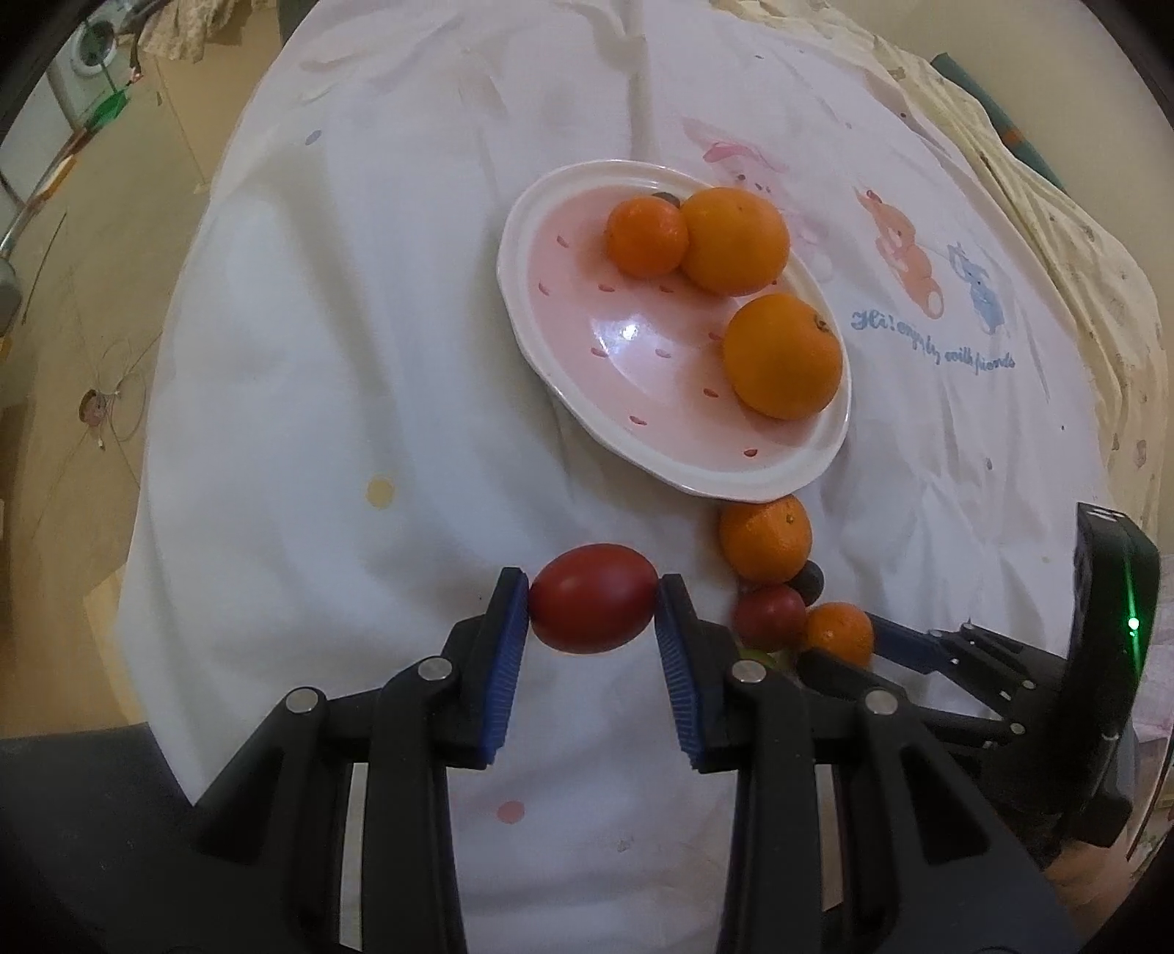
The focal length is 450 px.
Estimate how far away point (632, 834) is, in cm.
13.6
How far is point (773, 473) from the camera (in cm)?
18.9
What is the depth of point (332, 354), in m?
0.144
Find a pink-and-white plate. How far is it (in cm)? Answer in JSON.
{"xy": [629, 352], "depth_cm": 20.7}
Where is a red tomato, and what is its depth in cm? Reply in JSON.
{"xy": [593, 597], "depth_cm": 10.9}
